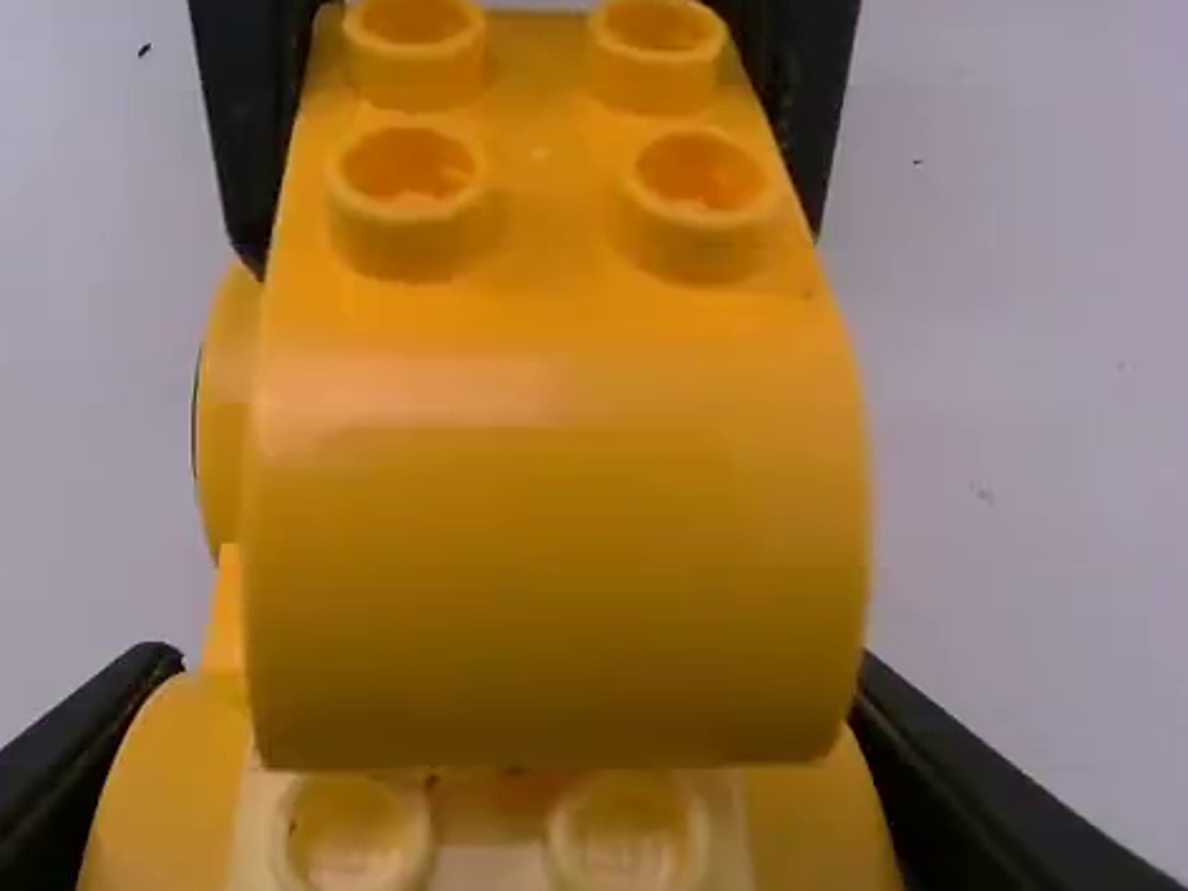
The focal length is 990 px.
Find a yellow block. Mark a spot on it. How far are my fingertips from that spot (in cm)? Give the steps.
Where the fingertips would meet: at (501, 695), depth ≈ 9.5 cm
Yellow block: at (532, 474), depth ≈ 5.0 cm
Forward = object depth - fingertip depth = 5.0 - 9.5 = -4.5 cm
Right of the fingertips ≈ 0.1 cm
Down from the fingertips ≈ -2.8 cm
Distance = √(forward² + right² + down²) = √((-4.5)² + 0.1² + (-2.8)²) = 5.3 cm
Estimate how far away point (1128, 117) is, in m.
0.164
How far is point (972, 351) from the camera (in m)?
0.133
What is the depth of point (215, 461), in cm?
7.0
